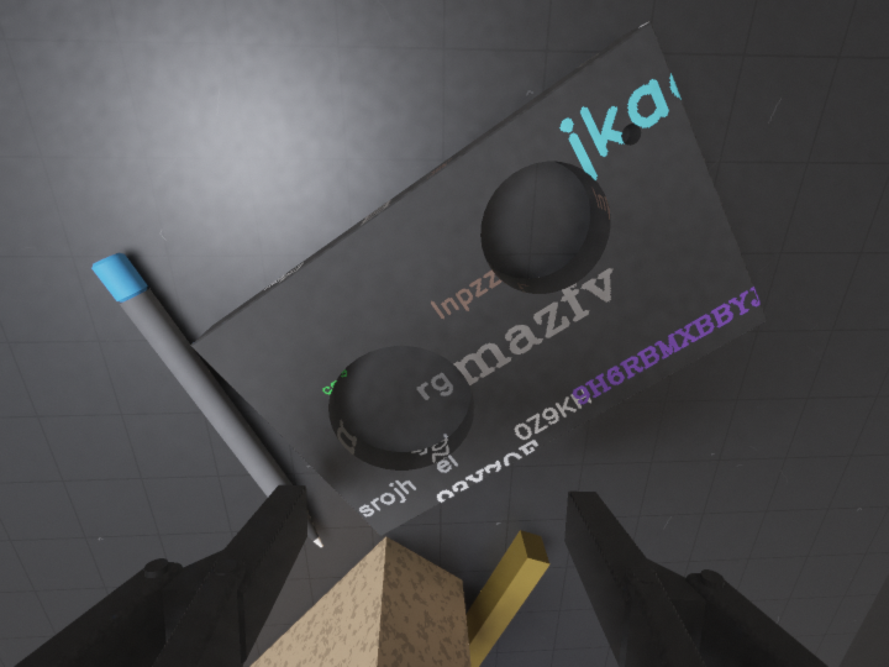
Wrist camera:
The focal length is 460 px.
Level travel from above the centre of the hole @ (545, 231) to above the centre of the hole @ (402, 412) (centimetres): 7
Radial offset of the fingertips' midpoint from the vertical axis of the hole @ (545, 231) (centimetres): 9
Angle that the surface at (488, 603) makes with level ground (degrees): 89
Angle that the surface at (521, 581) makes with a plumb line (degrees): 89
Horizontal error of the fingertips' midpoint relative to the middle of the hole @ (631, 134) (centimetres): 12
